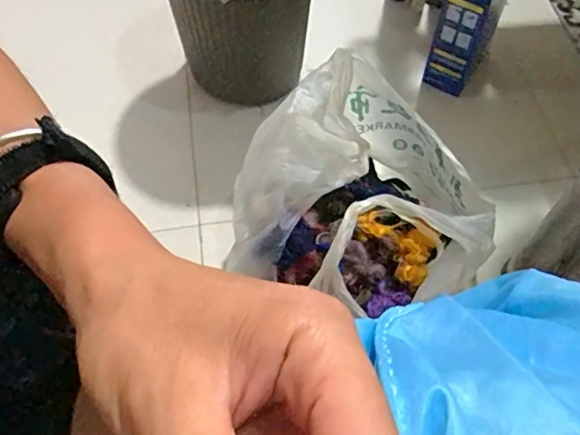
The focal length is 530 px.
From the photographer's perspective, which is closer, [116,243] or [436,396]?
[436,396]

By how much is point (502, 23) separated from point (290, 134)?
0.704 meters

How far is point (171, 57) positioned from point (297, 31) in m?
0.283

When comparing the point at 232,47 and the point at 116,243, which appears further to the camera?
the point at 232,47

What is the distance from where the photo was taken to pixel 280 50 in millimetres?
839

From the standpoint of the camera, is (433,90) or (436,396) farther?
(433,90)

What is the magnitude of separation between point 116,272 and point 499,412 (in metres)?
0.123

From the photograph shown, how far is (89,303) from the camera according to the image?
160 mm

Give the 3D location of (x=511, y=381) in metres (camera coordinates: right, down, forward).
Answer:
(0.071, 0.052, 0.166)

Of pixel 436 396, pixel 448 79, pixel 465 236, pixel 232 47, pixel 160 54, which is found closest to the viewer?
pixel 436 396

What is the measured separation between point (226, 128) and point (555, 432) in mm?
781

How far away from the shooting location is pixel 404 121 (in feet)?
2.252

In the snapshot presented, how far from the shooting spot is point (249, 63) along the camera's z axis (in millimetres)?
808

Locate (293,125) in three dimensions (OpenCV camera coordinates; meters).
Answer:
(0.004, -0.101, 0.587)

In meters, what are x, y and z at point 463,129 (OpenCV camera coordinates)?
(0.303, -0.153, 0.906)

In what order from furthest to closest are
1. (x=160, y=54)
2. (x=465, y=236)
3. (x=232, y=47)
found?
1. (x=160, y=54)
2. (x=232, y=47)
3. (x=465, y=236)

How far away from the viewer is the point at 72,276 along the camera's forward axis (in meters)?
0.172

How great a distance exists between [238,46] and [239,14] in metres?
0.062

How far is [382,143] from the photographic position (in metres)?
0.752

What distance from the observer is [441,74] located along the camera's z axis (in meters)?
0.886

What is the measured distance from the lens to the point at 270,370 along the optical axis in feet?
0.448

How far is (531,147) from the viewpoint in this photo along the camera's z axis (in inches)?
32.65

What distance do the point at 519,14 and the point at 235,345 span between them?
3.504ft
